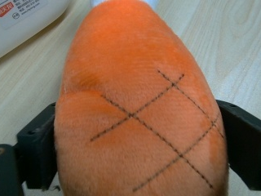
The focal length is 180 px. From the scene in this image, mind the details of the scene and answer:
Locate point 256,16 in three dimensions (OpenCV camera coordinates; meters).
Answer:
(0.100, -0.064, 0.143)

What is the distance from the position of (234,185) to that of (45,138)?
10.0 cm

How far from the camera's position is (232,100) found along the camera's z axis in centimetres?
11.9

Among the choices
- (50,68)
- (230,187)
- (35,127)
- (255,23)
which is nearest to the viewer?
(35,127)

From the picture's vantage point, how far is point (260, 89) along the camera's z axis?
0.403ft

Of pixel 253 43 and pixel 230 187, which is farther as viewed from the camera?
pixel 253 43

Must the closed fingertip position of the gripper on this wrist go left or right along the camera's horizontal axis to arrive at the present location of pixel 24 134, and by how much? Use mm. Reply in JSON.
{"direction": "left", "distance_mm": 44}

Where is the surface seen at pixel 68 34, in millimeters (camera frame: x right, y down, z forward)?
(-46, -47, 129)

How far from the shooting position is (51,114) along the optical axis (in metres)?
0.075

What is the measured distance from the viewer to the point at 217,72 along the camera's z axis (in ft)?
0.411

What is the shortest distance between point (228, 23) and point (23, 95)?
15.9 cm

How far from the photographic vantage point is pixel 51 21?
0.119 metres

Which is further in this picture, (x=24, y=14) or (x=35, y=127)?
(x=24, y=14)

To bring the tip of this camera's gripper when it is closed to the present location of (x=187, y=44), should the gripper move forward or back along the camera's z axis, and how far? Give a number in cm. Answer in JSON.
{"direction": "forward", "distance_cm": 1.9}

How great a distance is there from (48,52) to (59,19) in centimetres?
2.9

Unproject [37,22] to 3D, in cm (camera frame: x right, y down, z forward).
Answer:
(-5.8, -4.7, 10.8)

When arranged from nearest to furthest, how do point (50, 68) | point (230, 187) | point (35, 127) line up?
point (35, 127) < point (230, 187) < point (50, 68)

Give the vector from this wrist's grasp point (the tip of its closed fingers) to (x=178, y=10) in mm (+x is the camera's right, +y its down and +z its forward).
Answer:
(31, -75, 28)

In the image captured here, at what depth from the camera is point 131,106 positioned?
0.203ft

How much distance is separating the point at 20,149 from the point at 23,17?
7.8 cm

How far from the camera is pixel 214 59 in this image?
0.421 ft

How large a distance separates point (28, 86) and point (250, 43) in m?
0.162

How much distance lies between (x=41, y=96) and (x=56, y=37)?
0.150 ft

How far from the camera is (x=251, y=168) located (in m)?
0.069

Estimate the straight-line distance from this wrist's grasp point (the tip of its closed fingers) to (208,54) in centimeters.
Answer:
6.5

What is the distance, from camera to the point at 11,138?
0.104 metres

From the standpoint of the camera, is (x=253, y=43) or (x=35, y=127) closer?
(x=35, y=127)
